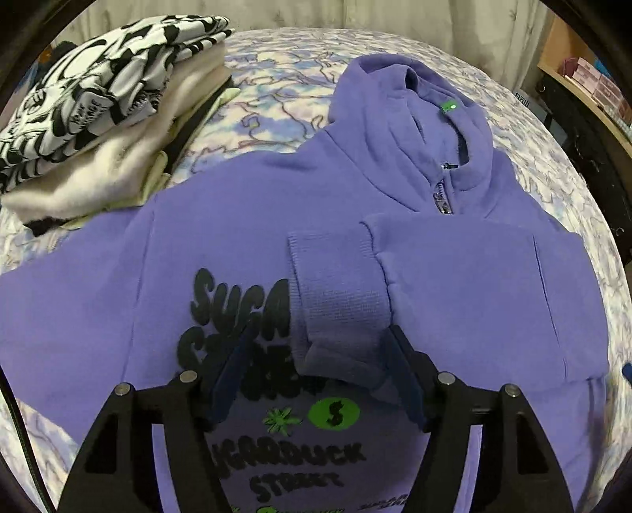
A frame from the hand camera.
The purple zip hoodie located at (221, 236) to the floral bed cover located at (277, 90), how far, in centimeters? Round it. Tell me briefly.
Somewhere around 25 cm.
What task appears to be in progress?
Folding a garment
ok so the purple zip hoodie located at (221, 236) and the floral bed cover located at (277, 90), which one is further away from the camera in this shot
Tell me briefly.
That would be the floral bed cover.
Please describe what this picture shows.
Two black gripper jaws reach over a purple garment with a zip collar and printed lettering, which lies on a patterned bed cover beside a stack of folded fabric items.
Is the point at (491, 326) less than 20 cm from the camera?
yep
Is the point at (450, 179) out past 8 cm from the camera?
yep
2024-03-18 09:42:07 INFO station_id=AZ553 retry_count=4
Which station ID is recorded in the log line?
AZ553
